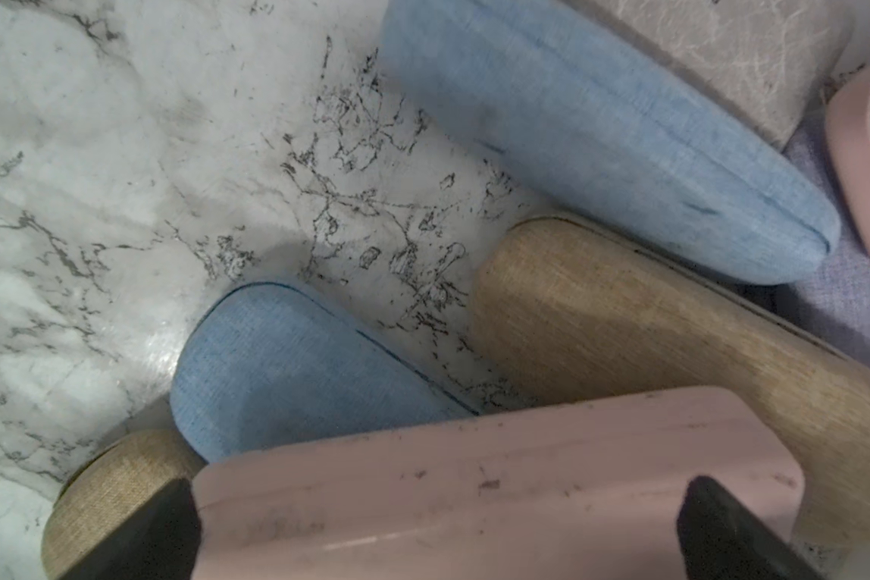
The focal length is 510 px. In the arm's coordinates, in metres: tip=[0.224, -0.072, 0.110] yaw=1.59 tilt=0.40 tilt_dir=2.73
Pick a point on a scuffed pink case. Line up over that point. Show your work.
Scuffed pink case: pixel (473, 548)
Going straight down, the gripper lands at: (386, 347)
Error right in the image ≈ 0.013 m
Error up in the image ≈ -0.020 m
Image right, in the arm's axes = (cos(yaw), sin(yaw)) = (cos(1.59), sin(1.59)) = (-0.019, 1.000)
Image up, in the arm's axes = (-sin(yaw), cos(yaw)) = (-1.000, -0.019)
Move = error right · image right + error up · image up = 0.013 · (-0.019, 1.000) + (-0.020) · (-1.000, -0.019) = (0.020, 0.013) m
New position = tip + move = (0.224, -0.072) + (0.020, 0.013) = (0.244, -0.059) m
Distance to move = √(0.020² + 0.013²) = 0.024 m
Lined up already (within 0.02 m)? 0.024 ≥ 0.02, so no
